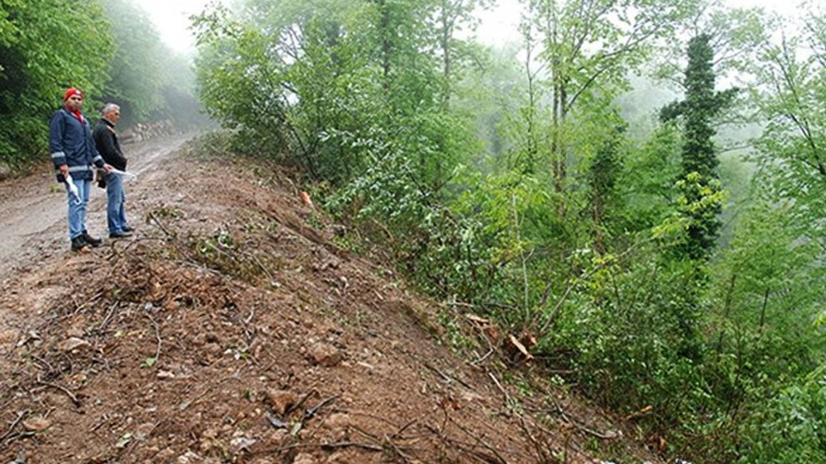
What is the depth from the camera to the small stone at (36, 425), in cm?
287.9
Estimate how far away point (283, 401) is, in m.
3.182
